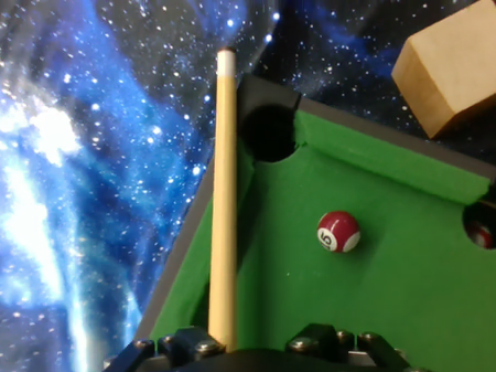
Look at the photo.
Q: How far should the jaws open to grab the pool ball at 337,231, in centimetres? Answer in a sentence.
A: The pool ball at 337,231 has a width of 2.5 centimetres.
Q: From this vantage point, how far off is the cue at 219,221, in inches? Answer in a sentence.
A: The camera is separated from the cue at 219,221 by 10.8 inches.
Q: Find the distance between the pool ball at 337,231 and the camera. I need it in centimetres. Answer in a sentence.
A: The z-distance from the camera to the pool ball at 337,231 is 29.4 centimetres.
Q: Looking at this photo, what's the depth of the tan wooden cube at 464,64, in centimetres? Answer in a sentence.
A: From the viewpoint of this photo, the tan wooden cube at 464,64 is 31.2 centimetres away.
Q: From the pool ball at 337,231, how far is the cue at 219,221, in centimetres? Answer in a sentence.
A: The direct distance between the pool ball at 337,231 and the cue at 219,221 works out to 7.1 centimetres.
